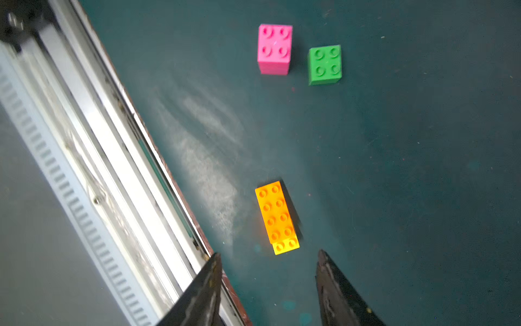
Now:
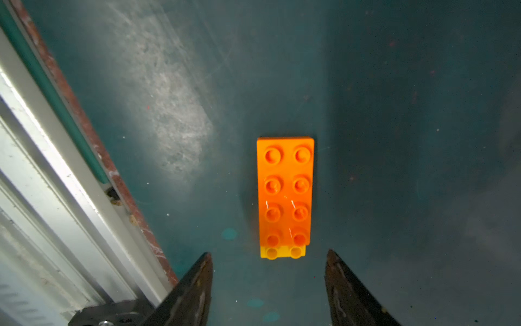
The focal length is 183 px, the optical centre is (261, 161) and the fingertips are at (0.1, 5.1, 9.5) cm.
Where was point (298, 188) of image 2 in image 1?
[278, 205]
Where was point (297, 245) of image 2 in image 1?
[289, 238]
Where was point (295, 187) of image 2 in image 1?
[276, 205]
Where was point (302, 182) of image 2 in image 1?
[279, 201]
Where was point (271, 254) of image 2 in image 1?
[280, 250]
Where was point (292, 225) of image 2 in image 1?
[281, 225]
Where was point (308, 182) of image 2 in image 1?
[282, 201]
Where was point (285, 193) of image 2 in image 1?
[273, 209]
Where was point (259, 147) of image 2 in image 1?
[256, 192]
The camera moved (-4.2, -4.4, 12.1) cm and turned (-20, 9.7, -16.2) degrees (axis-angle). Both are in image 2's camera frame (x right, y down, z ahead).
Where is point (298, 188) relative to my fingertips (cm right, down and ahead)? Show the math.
In image 1: (278, 205)
Lens distortion: small
With the camera's turn undone = (278, 205) rotated by (20, -9.7, 16.2) degrees = (243, 139)
Disparity in x = 243 − 298 = -55 px
Pixels from centre = 243 − 261 = -18 px
Depth = (focal length × move right − pixels from centre × move ahead) ÷ disparity = (183 × (-4.2) − (-18) × 12.1) ÷ (-55) = (-768.6 − (-217.8)) ÷ (-55) = -550.8 ÷ (-55) = 10.0 cm
Right of the camera = (x − centre x) × depth ÷ focal length = (298 − 261) × 10.0 ÷ 183 = 2.0 cm
Down from the camera = (y − centre y) × depth ÷ focal length = (188 − 161) × 10.0 ÷ 183 = 1.5 cm
From the fingertips = (right, down, depth) − fingertips = (2.0, 1.5, 10.0) − (0.1, 5.1, 9.5) = (1.9, -3.6, 0.5) cm
Between the fingers? no
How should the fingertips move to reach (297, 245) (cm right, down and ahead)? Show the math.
In image 1: (289, 238)
Lens distortion: small
With the camera's turn undone = (289, 238) rotated by (20, -9.7, 16.2) degrees = (245, 171)
Disparity in y = 171 − 245 = -74 px
Pixels from centre = 171 − 161 = 10 px
Depth = (focal length × move down − pixels from centre × move ahead) ÷ disparity = (183 × (-4.4) − 10 × 12.1) ÷ (-74) = (-805.2 − 121) ÷ (-74) = -926.2 ÷ (-74) = 12.5 cm
Right of the camera ≈ 2.5 cm
Down from the camera ≈ 5.4 cm
From the fingertips = (right, down, depth) − fingertips = (2.5, 5.4, 12.5) − (0.1, 5.1, 9.5) = (2.4, 0.3, 3.0) cm
Between the fingers? no
